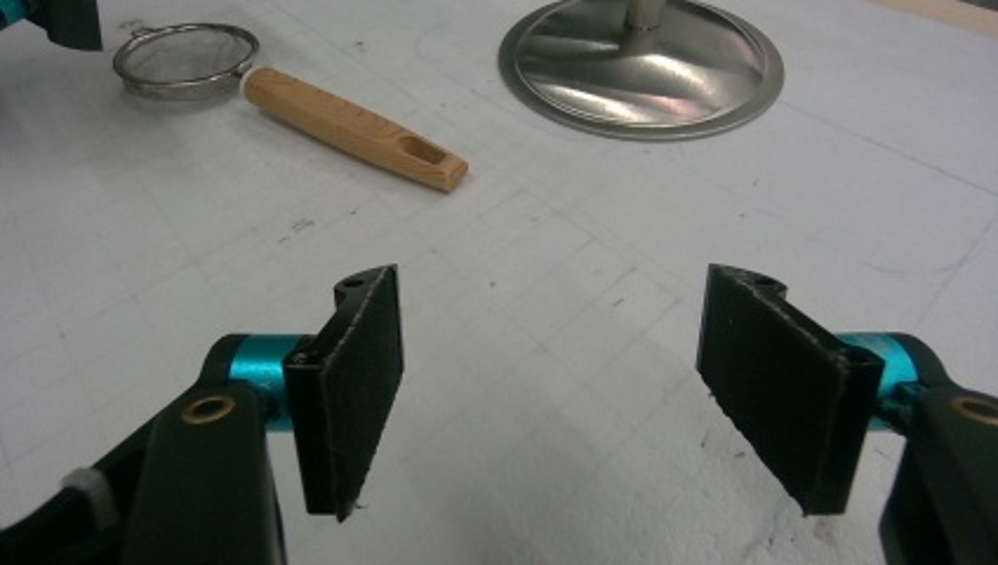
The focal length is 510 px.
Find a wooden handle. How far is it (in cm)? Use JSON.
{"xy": [328, 116], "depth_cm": 22.4}
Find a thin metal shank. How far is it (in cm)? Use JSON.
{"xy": [213, 85], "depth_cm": 25.9}
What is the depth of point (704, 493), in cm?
13.7
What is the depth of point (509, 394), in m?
0.16
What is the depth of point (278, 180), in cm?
22.5
